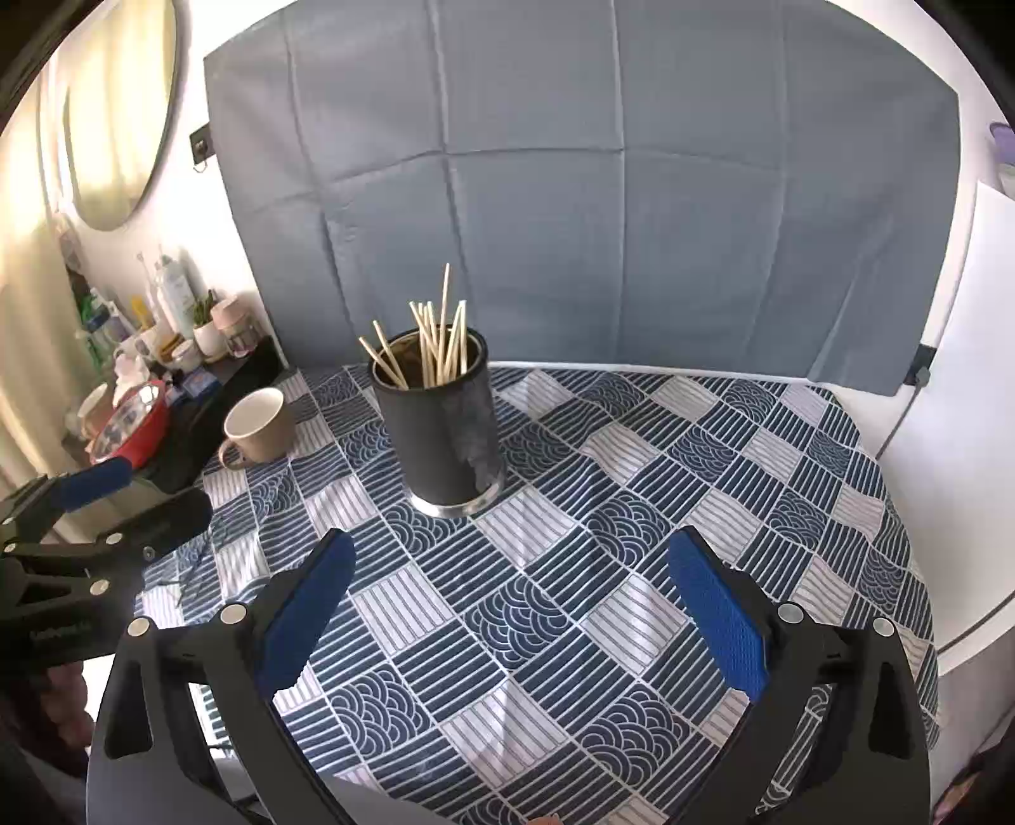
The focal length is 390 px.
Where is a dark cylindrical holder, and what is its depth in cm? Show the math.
Position in the image: (442, 431)
Edges: (387, 429), (495, 415)
Apparent size = √((495 - 387)² + (429 - 415)²) = 109 px
Physical size ≈ 10.0 cm
Distance from the camera = focal length × physical size / apparent size = 390 × 10.0 / 109 = 35.8 cm
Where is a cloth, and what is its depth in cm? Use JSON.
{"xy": [512, 662], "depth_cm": 28.4}
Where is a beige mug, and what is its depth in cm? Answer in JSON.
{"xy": [269, 442], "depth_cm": 44.9}
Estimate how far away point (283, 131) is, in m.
0.362
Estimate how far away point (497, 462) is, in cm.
40.5
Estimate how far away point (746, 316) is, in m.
0.461
